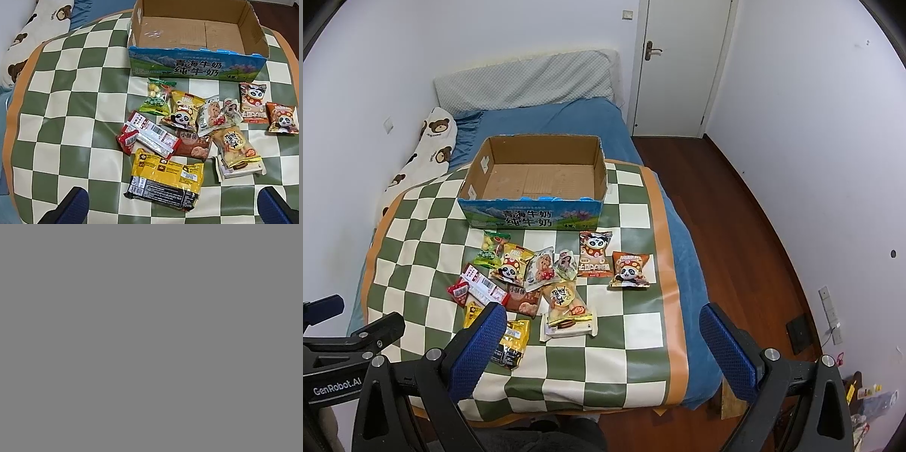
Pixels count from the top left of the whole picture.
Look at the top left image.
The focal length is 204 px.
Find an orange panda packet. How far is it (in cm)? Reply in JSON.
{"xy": [283, 119], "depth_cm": 38.3}
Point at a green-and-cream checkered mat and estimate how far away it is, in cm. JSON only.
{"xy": [65, 115], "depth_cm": 38.0}
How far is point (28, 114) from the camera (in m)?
0.38
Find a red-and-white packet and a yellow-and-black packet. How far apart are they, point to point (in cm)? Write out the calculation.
Red-and-white packet: pixel (146, 137), depth ≈ 36.9 cm
Yellow-and-black packet: pixel (166, 180), depth ≈ 33.7 cm
Offset in the image plane ≈ 8.1 cm
Depth offset = 36.9 − 33.7 = 3.2 cm
Straight-line distance = √(offset in the image plane² + depth offset²) = √(8.1² + 3.2²) = 8.7 cm
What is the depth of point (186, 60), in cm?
36.7
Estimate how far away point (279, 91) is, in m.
0.42
